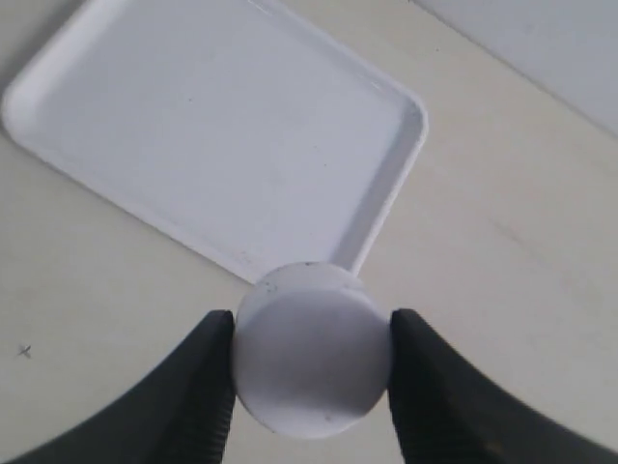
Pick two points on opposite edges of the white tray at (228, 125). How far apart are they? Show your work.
Physical size ≈ 26.5 cm
Opposite edges: (66, 25), (384, 216)
Size in pixels = √((384 - 66)² + (216 - 25)²) = 371 px
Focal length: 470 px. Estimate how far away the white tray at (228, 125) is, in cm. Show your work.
Depth = focal length · physical size / size in pixels = 470 · 26.5 / 371 = 33.6 cm
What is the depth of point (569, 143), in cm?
43.3
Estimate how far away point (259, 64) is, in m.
0.371
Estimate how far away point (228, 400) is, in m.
0.103
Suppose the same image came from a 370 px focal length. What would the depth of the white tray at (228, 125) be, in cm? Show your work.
Depth = focal length · physical size / size in pixels = 370 · 26.5 / 371 = 26.4 cm
